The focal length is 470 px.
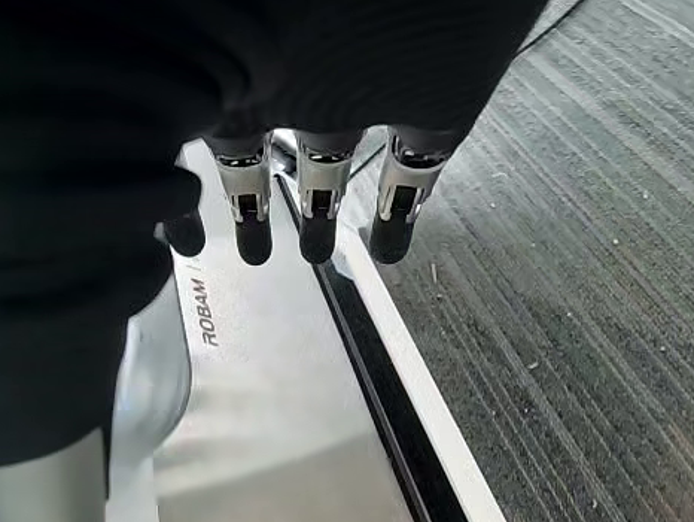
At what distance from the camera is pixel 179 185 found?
6.1 cm

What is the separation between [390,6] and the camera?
0.222ft

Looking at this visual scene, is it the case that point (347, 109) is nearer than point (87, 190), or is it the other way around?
point (87, 190)

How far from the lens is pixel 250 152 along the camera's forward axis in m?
0.125

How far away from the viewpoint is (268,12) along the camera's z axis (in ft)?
0.197

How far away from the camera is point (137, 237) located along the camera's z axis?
0.058m

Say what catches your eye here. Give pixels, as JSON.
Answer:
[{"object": "silver panel", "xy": [265, 440]}]

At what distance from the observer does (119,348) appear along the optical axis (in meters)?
0.066

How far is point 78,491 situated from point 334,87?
8.1 centimetres

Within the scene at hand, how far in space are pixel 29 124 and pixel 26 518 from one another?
64 mm

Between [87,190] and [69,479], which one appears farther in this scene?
[69,479]

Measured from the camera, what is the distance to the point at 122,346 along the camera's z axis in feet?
0.225

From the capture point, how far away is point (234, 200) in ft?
0.527

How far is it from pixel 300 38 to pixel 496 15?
29 mm

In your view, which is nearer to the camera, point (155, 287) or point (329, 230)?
point (155, 287)

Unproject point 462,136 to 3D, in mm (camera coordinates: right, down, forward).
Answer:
(25, -28, 116)

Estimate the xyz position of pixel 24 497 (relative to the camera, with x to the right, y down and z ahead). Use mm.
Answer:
(-51, 37, 65)
